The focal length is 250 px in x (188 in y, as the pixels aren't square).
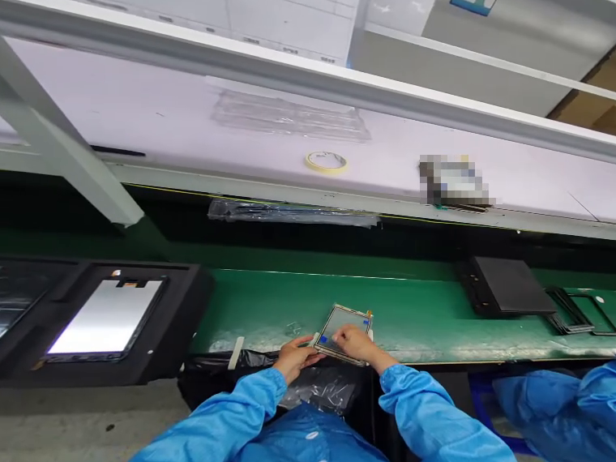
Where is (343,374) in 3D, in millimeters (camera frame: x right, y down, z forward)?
(134, 718, 915)

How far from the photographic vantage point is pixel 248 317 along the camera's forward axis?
773 millimetres

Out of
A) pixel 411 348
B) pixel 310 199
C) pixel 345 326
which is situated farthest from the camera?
pixel 411 348

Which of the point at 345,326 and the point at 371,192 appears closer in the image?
the point at 371,192

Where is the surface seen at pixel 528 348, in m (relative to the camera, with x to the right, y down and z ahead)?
(0.733, 0.523, 0.680)

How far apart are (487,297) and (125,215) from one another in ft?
3.419

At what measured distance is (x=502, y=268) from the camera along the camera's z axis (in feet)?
2.499

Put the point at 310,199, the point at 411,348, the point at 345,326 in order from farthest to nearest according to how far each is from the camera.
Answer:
the point at 411,348 → the point at 345,326 → the point at 310,199

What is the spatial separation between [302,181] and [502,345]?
0.912 metres

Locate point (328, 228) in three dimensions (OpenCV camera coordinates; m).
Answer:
(0.089, -0.016, 1.032)

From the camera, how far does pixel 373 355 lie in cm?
46.3

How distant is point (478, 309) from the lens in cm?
76.8

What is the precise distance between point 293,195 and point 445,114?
0.316m

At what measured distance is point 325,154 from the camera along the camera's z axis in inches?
22.72

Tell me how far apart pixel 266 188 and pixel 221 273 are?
0.613 meters

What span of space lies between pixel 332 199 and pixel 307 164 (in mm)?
124

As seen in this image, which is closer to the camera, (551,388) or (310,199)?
(310,199)

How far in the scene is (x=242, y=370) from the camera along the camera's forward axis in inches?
26.14

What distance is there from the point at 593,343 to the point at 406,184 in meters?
1.094

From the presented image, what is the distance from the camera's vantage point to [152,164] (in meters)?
0.507

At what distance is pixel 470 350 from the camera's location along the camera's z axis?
67.2 centimetres

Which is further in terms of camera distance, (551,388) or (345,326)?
(551,388)

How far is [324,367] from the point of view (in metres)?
0.942
